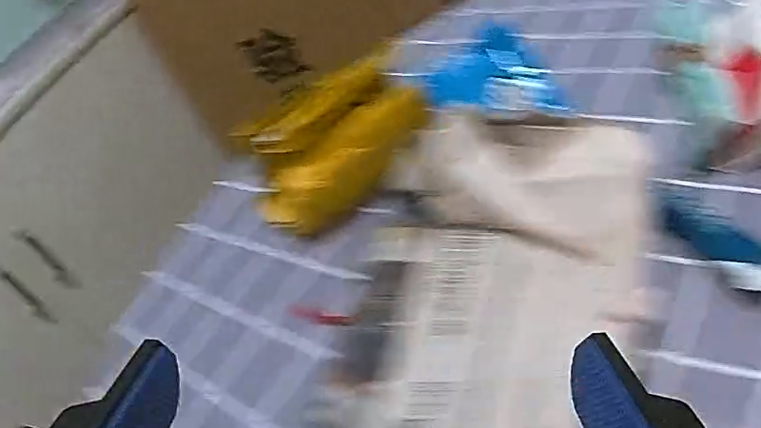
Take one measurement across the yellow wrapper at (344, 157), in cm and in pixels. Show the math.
Actual size ≈ 3.5 cm
Edges: (326, 135), (373, 190)
Size in the image = √((373 − 326)² + (190 − 135)²) = 72 px
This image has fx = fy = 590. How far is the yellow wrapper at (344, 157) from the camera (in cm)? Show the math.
Distance = focal length × actual size / size in the image = 590 × 3.5 / 72 = 28.7 cm
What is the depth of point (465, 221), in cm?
21.2
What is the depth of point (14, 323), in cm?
70.9
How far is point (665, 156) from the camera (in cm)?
22.3
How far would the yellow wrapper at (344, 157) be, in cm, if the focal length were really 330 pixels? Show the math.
Distance = focal length × actual size / size in the image = 330 × 3.5 / 72 = 16.0 cm
